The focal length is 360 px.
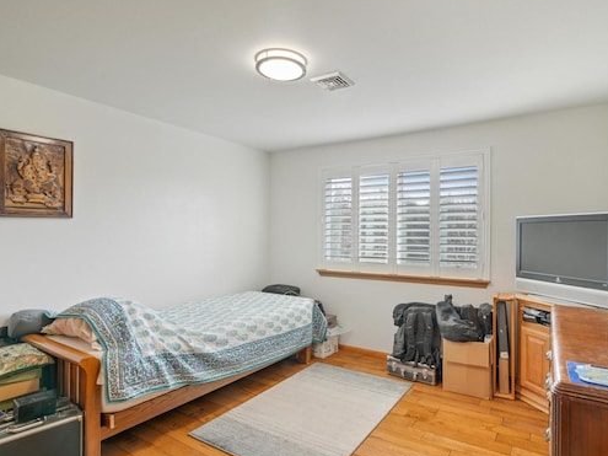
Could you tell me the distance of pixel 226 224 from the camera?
4.37m

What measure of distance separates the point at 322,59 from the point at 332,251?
8.38ft

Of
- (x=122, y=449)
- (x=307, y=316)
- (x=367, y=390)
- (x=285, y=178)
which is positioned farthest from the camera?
(x=285, y=178)

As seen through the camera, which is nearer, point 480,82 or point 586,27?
point 586,27

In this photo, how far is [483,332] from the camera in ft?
9.92

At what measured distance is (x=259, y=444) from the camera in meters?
2.37

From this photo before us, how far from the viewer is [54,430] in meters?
2.04

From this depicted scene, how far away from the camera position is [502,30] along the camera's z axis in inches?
73.0

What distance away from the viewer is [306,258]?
4617 millimetres

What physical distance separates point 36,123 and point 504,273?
4.11 m

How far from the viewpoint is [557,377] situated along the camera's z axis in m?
1.13

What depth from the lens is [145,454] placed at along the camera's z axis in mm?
2331

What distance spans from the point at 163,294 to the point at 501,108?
364 centimetres

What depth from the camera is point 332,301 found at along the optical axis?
440cm

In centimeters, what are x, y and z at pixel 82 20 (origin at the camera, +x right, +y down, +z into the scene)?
(-113, -107, 196)

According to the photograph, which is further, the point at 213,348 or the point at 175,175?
the point at 175,175

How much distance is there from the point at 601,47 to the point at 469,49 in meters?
0.76

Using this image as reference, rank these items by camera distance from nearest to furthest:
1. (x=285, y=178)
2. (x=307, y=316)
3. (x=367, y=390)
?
(x=367, y=390) → (x=307, y=316) → (x=285, y=178)

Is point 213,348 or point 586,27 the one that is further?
point 213,348

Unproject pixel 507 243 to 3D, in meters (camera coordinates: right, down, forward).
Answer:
(1.95, 0.15, 3.26)

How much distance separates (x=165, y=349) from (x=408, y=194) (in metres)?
2.76

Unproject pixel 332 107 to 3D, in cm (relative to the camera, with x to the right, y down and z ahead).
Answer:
(26, -105, 312)

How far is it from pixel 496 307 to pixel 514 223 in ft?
2.76
